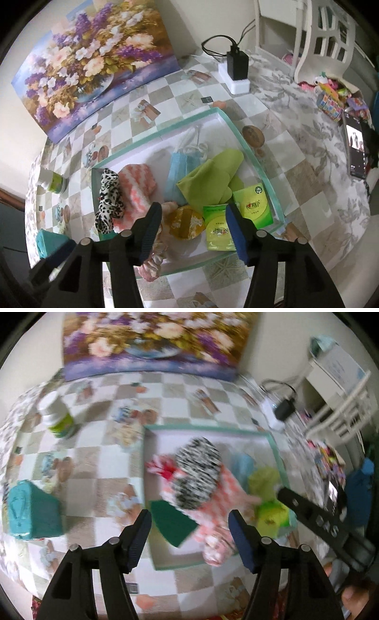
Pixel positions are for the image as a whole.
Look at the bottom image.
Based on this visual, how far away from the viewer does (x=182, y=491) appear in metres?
0.167

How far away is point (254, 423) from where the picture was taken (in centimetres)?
35.8

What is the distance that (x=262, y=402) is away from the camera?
412mm

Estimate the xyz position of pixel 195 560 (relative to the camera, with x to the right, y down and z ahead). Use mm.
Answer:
(11, 136, 203)

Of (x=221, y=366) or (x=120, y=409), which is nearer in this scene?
(x=120, y=409)

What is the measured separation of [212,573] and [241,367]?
2.219ft

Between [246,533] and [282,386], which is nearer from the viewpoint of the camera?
[246,533]

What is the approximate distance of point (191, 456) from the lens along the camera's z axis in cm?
18.8

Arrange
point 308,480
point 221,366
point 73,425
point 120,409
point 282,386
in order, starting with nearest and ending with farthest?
1. point 73,425
2. point 120,409
3. point 308,480
4. point 221,366
5. point 282,386

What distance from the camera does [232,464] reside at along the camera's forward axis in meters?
0.282

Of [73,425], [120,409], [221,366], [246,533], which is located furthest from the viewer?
[221,366]

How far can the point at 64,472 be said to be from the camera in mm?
203

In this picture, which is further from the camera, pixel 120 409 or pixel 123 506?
pixel 120 409

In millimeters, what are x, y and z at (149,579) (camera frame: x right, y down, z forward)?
(-61, 162, 176)

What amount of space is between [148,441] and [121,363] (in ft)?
1.017

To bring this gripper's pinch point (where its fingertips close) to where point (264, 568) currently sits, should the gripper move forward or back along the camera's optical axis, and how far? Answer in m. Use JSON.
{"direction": "back", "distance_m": 0.079}

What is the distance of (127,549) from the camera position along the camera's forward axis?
0.202 feet

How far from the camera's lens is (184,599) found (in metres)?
0.170

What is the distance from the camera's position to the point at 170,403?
1.023 feet

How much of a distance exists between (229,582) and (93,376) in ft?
2.096

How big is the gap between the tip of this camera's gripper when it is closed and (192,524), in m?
0.073

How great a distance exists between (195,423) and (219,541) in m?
0.238

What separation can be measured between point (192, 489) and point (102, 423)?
0.800 feet

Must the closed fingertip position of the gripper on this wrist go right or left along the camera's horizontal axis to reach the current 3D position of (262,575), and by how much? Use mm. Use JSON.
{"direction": "right", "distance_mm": 34}

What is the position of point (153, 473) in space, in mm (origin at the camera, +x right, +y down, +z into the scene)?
(-59, -3, 238)

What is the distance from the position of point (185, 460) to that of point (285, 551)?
0.158 m

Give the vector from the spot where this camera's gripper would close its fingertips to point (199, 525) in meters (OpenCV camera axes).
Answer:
(0.015, 0.036, 0.064)
